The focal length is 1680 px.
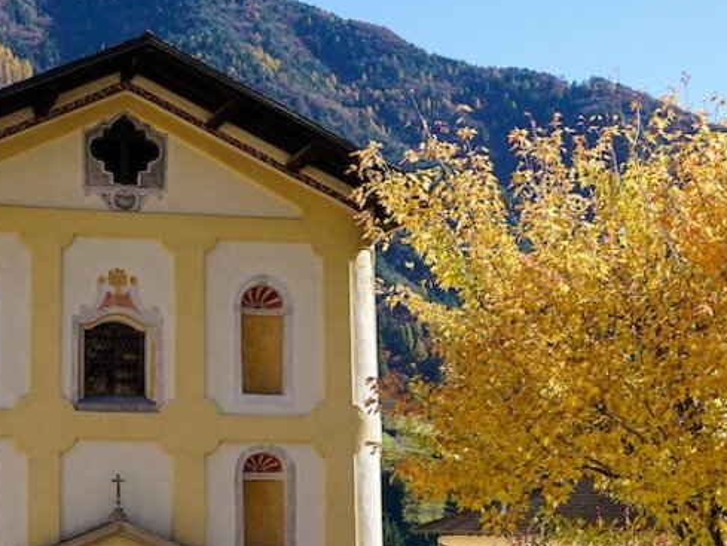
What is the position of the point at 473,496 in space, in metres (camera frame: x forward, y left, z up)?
(15.93, -1.03, -2.10)

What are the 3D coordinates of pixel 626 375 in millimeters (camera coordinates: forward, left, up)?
(15046, -2284, -904)

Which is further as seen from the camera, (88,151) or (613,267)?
(88,151)

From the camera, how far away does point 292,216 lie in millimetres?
29862

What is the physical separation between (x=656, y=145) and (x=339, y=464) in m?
12.9

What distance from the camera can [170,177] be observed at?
29.2m

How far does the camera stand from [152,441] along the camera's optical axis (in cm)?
2805

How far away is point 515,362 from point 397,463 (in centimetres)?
215

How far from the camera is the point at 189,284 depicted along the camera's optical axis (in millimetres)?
28830

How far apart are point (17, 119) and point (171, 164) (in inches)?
111

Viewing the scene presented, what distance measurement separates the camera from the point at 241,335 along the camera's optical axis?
95.8ft

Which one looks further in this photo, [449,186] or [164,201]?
[164,201]

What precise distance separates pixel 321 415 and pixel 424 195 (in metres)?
11.8

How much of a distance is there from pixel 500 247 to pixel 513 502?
275cm

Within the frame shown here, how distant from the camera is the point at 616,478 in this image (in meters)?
15.6

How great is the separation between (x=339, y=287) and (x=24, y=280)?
558 cm

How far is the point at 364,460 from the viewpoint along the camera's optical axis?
29.2 m

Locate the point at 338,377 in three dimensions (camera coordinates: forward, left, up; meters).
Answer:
(29.45, 0.44, -1.81)

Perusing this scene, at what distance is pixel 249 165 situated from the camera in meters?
29.7

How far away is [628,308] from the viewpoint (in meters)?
15.4

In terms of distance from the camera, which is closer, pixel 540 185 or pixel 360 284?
pixel 540 185
